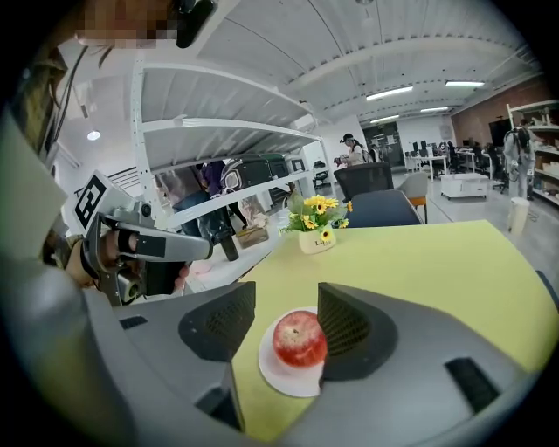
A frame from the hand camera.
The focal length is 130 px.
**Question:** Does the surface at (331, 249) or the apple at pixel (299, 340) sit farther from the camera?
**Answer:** the surface at (331, 249)

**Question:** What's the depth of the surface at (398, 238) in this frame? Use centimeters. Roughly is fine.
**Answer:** about 32 cm

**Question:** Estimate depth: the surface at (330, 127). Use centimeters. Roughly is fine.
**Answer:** about 452 cm

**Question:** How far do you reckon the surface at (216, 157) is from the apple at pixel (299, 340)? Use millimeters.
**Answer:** about 1424 mm

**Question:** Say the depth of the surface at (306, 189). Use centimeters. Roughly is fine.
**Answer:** about 225 cm

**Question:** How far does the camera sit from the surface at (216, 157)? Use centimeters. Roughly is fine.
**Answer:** about 113 cm

